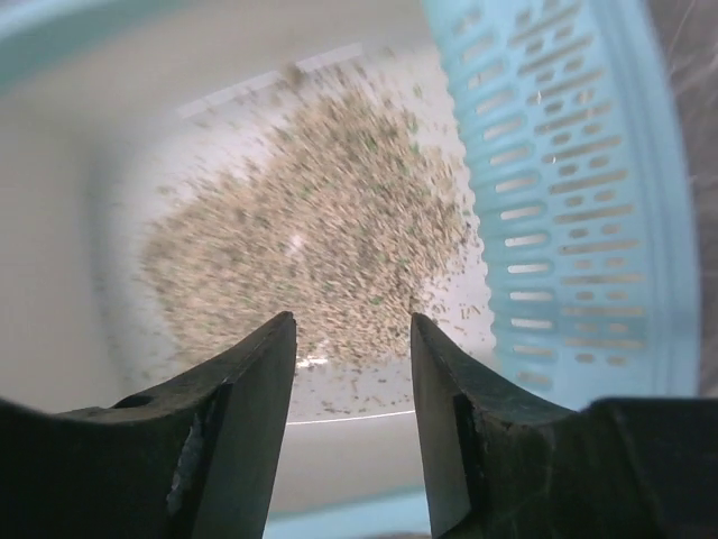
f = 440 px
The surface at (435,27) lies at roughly two hundred eighteen millimetres from the camera.
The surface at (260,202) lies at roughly three hundred fifty-two millimetres from the camera.
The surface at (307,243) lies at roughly three hundred forty-two millimetres from the camera.
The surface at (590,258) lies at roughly one hundred ninety-one millimetres from the camera.
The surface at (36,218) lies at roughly four hundred twenty-six millimetres from the camera.
